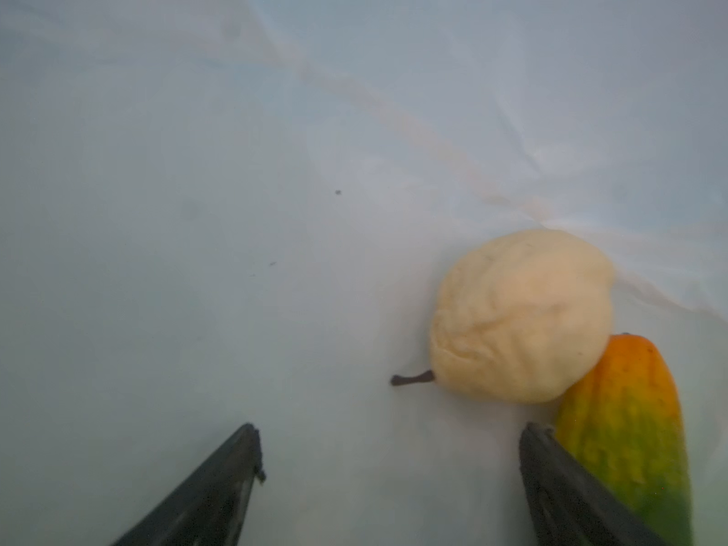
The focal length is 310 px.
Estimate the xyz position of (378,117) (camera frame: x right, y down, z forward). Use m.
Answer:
(0.012, -0.108, 0.222)

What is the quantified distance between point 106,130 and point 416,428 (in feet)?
0.746

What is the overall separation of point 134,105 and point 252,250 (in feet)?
0.414

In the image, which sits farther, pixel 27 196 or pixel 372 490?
pixel 27 196

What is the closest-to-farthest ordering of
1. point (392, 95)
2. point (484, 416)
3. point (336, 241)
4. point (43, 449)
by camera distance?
point (43, 449)
point (484, 416)
point (336, 241)
point (392, 95)

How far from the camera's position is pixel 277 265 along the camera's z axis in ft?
0.531

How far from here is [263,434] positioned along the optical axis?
4.88 inches

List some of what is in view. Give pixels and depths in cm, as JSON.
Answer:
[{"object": "beige pear-like fruit", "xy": [521, 316], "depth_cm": 10.4}, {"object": "orange-green oblong fruit", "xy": [623, 426], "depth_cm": 9.9}]

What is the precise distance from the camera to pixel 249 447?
9.1 cm

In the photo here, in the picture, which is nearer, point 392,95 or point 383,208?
point 383,208

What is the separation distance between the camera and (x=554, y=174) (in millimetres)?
198

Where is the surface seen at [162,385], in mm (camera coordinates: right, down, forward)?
(-78, 41, 127)

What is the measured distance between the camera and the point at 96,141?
18.1cm

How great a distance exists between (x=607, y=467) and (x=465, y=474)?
53 mm

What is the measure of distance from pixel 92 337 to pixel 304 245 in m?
0.093

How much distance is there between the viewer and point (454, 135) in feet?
0.705

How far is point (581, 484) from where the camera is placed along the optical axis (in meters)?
0.066

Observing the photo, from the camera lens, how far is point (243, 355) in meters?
0.138
